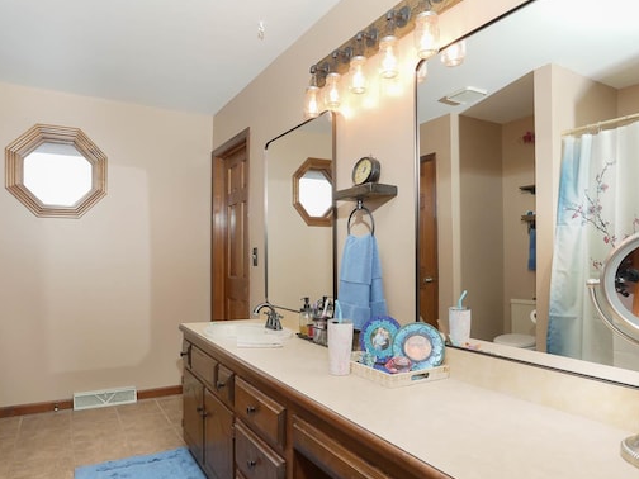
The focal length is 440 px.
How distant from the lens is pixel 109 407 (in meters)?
3.56

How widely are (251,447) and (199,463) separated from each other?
94 cm

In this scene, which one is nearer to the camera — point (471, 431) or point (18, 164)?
point (471, 431)

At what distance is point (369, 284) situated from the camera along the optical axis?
197cm

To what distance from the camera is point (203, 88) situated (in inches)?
138

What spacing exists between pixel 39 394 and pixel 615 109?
4.07 meters

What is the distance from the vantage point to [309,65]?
2.57 m

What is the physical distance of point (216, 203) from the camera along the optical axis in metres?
4.08

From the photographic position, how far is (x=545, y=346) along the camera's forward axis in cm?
134

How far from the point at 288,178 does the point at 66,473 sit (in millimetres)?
2172

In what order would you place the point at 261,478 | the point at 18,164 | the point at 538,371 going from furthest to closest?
the point at 18,164, the point at 261,478, the point at 538,371

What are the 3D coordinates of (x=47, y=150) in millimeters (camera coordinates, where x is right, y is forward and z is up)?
(-2236, 3522, 735)

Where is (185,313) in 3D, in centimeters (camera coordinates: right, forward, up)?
(-125, 403, -69)

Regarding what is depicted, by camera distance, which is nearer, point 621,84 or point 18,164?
point 621,84

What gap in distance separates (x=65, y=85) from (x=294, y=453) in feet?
11.0

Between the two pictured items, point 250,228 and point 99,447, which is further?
point 250,228

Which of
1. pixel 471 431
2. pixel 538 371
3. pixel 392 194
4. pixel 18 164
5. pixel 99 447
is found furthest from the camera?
pixel 18 164

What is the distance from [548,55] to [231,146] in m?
2.78

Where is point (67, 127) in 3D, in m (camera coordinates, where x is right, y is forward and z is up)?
(-2.09, 3.56, 0.93)

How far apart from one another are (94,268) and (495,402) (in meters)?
3.37

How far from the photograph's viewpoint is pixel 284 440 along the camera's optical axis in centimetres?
146

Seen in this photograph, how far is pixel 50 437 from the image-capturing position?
115 inches

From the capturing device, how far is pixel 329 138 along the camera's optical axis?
238cm
